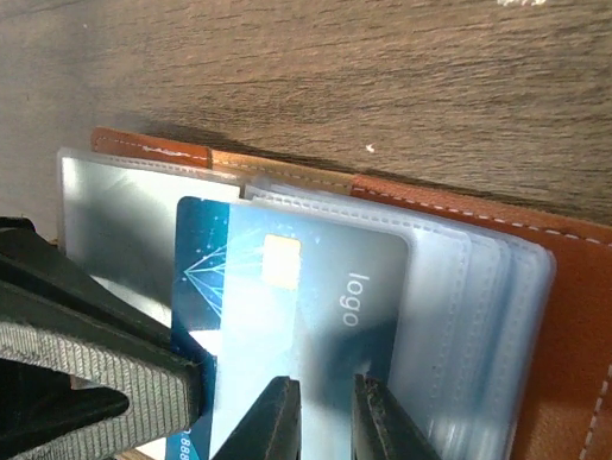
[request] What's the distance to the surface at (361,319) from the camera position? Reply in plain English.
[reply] Around 3.6 in.
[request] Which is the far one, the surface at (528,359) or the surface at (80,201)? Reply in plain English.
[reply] The surface at (80,201) is further.
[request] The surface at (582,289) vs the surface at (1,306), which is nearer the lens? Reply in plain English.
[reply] The surface at (582,289) is nearer the lens.
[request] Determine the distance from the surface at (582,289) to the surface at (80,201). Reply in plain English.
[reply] Approximately 5.4 in.
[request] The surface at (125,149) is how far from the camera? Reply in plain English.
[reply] Maybe 5.7 in.
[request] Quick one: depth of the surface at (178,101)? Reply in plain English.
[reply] Somewhere near 5.5 in.
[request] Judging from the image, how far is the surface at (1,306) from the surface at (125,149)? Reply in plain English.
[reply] Estimated: 2.4 in.
